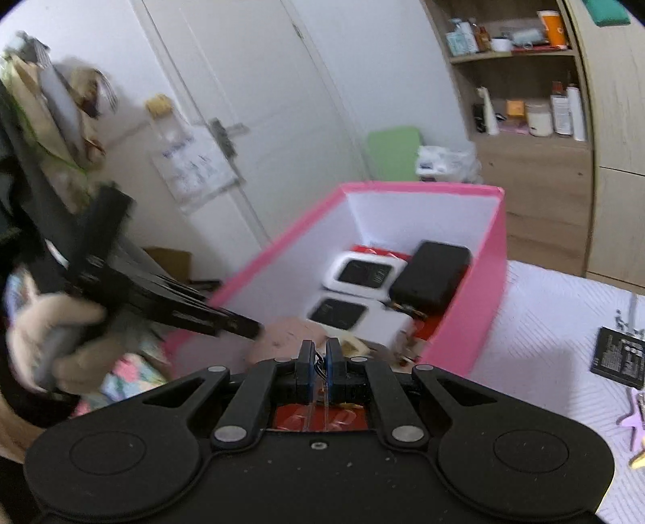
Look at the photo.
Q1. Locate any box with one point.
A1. (493, 258)

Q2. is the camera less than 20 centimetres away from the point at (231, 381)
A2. Yes.

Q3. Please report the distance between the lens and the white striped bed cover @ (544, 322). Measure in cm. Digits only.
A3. 21.8

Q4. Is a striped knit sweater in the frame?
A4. No.

